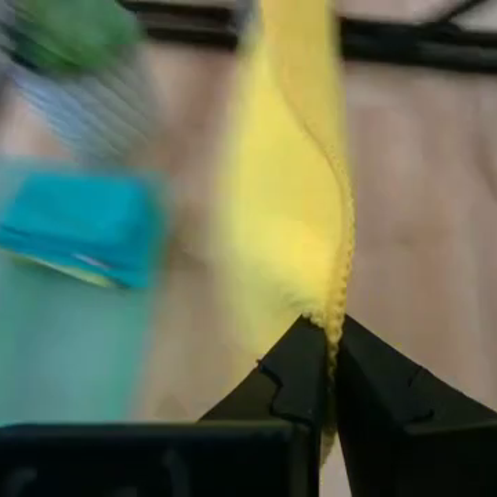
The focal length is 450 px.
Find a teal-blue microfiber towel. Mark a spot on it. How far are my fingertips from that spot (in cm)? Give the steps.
Where the fingertips would meet: at (325, 331), depth ~ 11.0 cm
Teal-blue microfiber towel: at (79, 220), depth ~ 42.0 cm
Ahead = object depth - fingertip depth = 42.0 - 11.0 = 31.0 cm
Right of the fingertips ~ -20.3 cm
Down from the fingertips ~ -5.0 cm
Straight-line distance = sqrt(ahead**2 + right**2 + down**2) = sqrt(31.0**2 + (-20.3)**2 + (-5.0)**2) = 37.4 cm
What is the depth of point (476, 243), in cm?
49.3
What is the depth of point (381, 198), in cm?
51.6
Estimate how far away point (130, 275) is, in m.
0.433
